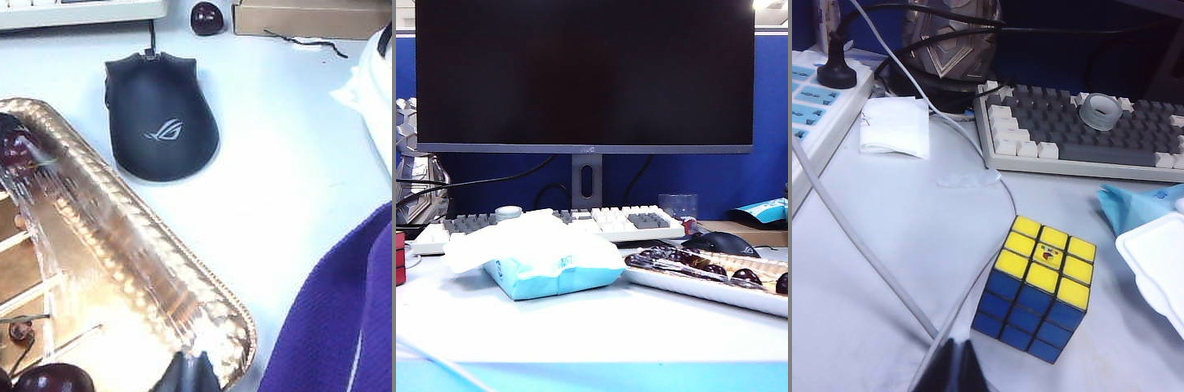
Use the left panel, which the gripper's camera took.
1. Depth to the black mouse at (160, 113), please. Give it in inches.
12
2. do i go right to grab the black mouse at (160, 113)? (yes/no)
no
